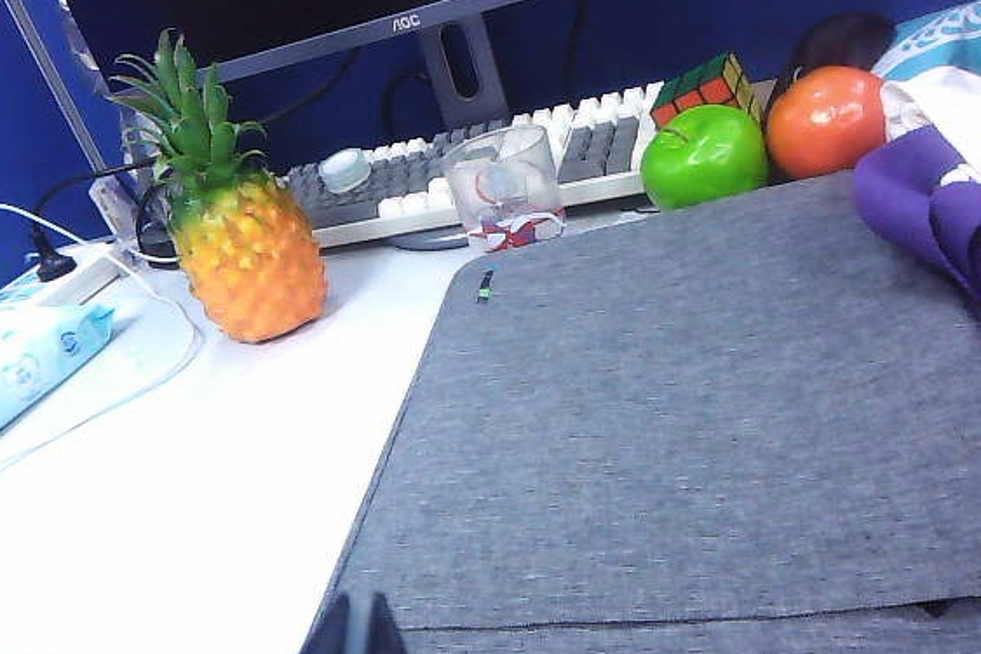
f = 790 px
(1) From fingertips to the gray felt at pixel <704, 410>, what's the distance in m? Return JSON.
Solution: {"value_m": 0.288}
